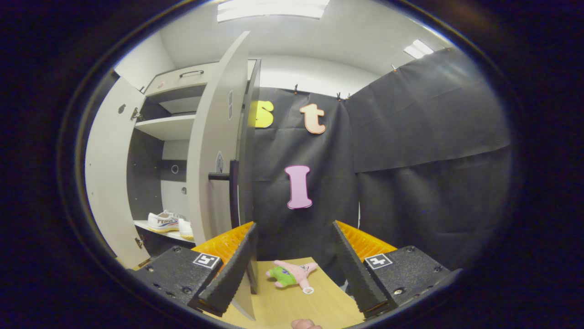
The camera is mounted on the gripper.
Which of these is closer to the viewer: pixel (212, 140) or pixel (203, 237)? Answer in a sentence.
Pixel (203, 237) is the nearer one.
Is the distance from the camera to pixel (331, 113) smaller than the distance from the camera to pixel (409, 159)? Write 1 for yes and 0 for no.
0
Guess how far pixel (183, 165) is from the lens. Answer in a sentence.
The depth is 572 millimeters.
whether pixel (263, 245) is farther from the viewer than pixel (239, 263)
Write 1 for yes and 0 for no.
1
